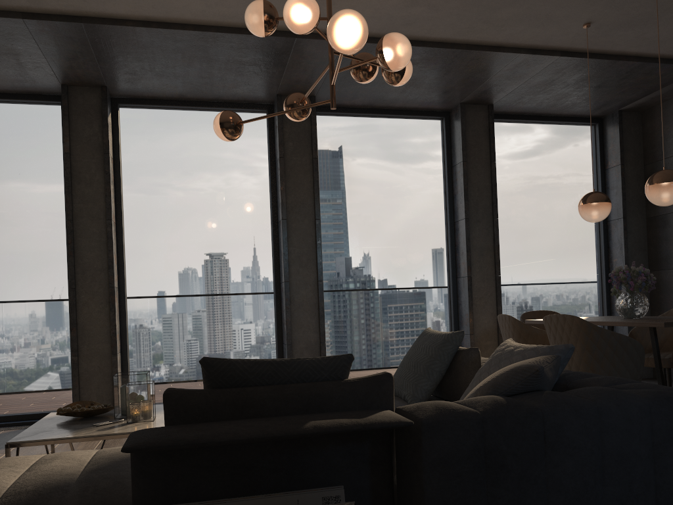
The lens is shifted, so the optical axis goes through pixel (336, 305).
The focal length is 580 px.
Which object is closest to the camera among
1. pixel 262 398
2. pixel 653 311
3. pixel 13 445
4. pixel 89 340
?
pixel 262 398

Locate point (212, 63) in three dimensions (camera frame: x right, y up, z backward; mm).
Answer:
(-1031, 2014, -4828)

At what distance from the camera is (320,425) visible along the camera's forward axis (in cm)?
175

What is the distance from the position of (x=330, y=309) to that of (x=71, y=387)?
8.41 feet

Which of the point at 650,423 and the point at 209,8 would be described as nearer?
the point at 650,423

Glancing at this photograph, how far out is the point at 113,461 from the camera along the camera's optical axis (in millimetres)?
2179

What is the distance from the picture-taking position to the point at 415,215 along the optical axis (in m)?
6.20

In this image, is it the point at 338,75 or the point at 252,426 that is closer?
the point at 252,426

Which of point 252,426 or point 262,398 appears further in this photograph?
point 262,398

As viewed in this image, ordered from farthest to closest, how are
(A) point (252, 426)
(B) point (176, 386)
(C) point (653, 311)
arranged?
(C) point (653, 311) > (B) point (176, 386) > (A) point (252, 426)

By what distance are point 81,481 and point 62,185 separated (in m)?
4.17

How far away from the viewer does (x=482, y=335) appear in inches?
239

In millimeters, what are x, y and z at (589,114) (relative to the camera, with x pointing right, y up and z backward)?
(2866, 2165, -6584)

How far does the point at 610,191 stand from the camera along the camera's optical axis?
664 centimetres

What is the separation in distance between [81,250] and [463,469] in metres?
4.42

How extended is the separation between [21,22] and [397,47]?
9.21 ft

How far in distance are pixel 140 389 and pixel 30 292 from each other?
2659 millimetres

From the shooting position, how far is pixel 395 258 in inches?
242

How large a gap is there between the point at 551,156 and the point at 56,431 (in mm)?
5761

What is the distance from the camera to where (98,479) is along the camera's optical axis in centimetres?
199

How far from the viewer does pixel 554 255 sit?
21.6 feet

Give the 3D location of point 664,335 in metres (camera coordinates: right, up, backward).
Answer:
(2.69, -0.24, -4.75)

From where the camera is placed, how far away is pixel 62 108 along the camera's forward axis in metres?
5.13
